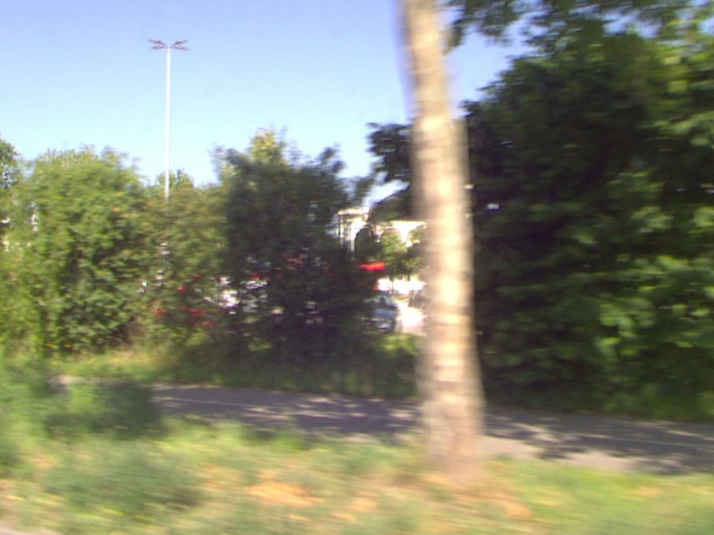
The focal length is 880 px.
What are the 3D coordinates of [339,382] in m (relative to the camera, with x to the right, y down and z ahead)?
(-0.29, 1.77, 13.88)

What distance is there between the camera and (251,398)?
41.4 ft

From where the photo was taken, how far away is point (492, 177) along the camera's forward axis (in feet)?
43.2

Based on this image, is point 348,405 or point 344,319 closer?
point 348,405

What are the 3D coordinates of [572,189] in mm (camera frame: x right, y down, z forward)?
(2770, -958, 11572)

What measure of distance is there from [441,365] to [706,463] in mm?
3589

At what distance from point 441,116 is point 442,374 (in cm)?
164

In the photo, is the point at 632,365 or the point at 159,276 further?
the point at 159,276

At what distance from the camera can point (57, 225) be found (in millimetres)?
16351

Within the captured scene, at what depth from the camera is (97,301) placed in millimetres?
16638

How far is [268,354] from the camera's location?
16439mm

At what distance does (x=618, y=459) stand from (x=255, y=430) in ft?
11.4

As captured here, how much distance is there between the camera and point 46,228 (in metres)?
16.5

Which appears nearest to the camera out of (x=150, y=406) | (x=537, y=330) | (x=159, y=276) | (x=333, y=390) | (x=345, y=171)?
(x=150, y=406)

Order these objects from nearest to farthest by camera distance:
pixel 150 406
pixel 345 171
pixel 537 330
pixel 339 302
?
1. pixel 150 406
2. pixel 537 330
3. pixel 339 302
4. pixel 345 171

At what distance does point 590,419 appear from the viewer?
10904mm

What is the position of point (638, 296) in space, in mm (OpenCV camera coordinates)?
(3662, 377, 11685)

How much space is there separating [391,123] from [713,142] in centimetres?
416

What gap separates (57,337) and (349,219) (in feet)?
21.5

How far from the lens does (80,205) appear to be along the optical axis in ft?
54.1

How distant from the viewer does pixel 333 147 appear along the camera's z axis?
50.8ft

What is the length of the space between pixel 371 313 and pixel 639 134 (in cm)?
517

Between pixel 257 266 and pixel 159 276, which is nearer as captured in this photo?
pixel 257 266
